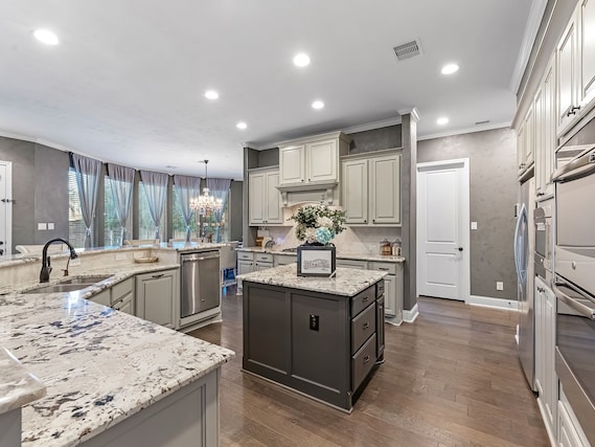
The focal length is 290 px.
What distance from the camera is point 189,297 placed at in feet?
12.0

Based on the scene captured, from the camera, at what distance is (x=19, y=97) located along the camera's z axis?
340 centimetres

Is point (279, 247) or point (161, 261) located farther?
point (279, 247)

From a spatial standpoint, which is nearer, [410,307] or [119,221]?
[410,307]

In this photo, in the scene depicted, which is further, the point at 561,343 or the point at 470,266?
the point at 470,266

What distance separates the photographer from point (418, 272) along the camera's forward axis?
17.3 ft

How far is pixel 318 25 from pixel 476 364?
337 centimetres

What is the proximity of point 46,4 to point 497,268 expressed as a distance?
590cm

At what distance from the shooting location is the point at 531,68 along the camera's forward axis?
7.56ft

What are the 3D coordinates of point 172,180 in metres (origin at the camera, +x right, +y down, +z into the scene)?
(-3.84, -1.31, 8.75)

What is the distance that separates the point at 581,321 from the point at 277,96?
3369 millimetres

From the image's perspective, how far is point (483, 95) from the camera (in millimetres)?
3541

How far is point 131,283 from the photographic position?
2.91 m

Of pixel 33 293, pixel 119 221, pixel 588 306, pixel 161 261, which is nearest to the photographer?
pixel 588 306

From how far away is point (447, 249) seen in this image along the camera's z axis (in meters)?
4.98

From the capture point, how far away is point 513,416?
2102 millimetres

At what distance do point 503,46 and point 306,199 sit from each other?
10.2ft

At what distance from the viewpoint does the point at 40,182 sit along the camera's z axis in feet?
16.5

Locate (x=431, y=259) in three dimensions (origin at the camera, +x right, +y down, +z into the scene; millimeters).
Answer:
(2360, 627, 5139)

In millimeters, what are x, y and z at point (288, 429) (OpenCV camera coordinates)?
(-65, 1386, 1941)

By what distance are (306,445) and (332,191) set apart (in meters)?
3.46

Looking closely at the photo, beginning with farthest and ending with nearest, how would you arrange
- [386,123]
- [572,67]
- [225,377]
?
[386,123] > [225,377] > [572,67]

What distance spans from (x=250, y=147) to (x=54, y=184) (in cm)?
372
